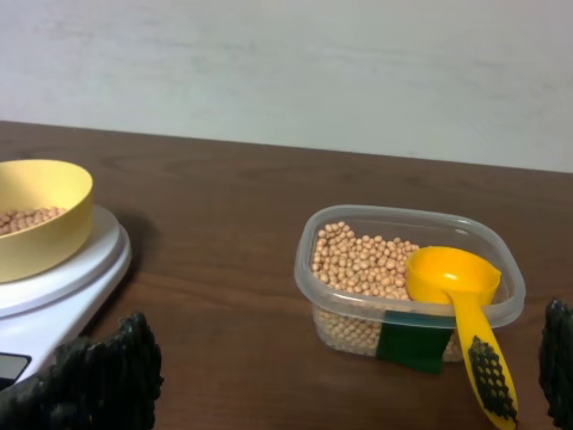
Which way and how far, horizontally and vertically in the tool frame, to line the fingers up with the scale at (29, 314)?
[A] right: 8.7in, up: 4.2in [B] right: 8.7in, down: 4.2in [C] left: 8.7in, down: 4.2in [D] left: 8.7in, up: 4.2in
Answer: C
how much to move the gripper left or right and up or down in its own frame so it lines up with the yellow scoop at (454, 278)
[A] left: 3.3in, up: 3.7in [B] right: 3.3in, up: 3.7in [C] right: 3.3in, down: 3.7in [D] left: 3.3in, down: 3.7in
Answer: C
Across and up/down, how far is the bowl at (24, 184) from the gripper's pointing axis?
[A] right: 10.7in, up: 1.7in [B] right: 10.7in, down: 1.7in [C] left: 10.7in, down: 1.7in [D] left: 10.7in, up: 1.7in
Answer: C
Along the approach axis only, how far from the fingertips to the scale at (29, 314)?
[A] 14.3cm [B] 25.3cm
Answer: A
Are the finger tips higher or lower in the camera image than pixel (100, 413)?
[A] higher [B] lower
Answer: A
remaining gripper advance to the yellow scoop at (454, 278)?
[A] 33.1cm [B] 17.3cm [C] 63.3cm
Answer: B
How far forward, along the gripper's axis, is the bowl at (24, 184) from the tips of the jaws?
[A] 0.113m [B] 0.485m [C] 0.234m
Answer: C
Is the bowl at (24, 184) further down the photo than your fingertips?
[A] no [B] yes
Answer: A
